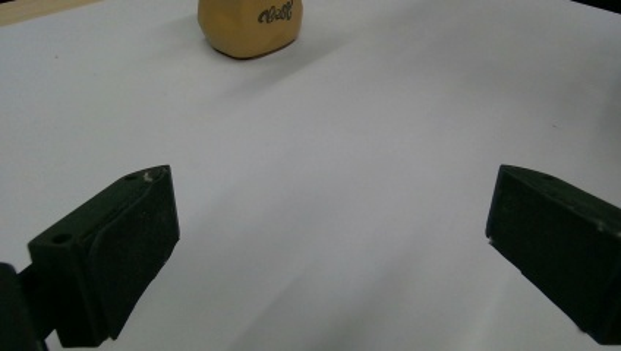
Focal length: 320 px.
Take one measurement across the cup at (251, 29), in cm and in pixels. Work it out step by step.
Actual span ≈ 7.7 cm
Opposite edges: (202, 29), (299, 29)
Span in the image = 299 - 202 = 97 px
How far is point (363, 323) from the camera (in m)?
0.133
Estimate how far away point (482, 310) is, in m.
0.141
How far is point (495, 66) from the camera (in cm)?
27.9
